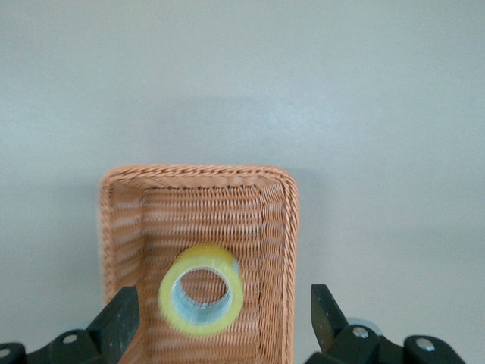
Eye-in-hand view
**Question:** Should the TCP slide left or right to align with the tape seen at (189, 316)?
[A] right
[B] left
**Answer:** [B] left

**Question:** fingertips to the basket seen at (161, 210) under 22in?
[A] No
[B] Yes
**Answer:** [B] Yes

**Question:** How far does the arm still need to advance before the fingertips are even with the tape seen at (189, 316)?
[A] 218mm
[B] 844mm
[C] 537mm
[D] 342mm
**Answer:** [A] 218mm

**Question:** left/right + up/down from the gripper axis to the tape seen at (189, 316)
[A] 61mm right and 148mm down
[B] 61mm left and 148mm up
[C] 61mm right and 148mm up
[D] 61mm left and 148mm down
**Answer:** [D] 61mm left and 148mm down

